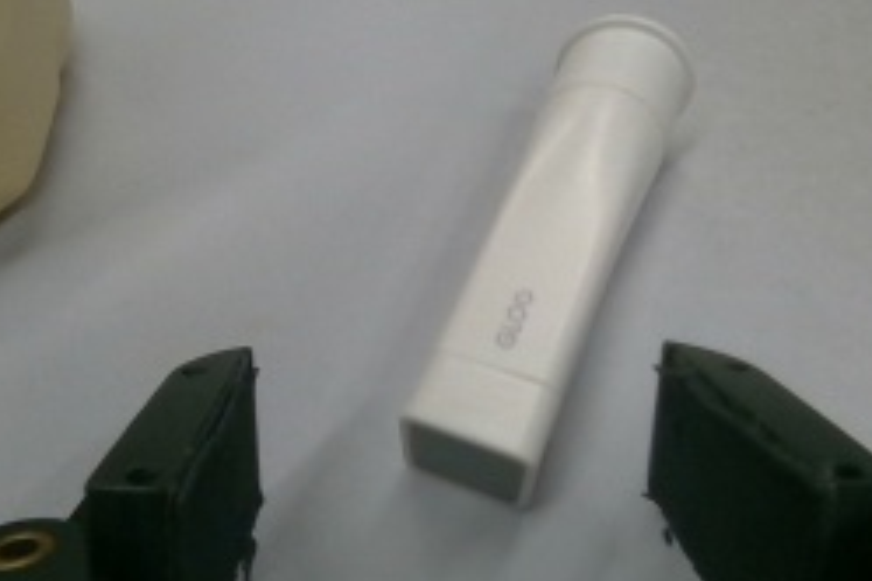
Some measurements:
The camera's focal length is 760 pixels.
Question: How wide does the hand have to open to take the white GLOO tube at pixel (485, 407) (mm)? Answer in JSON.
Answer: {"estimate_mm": 19}

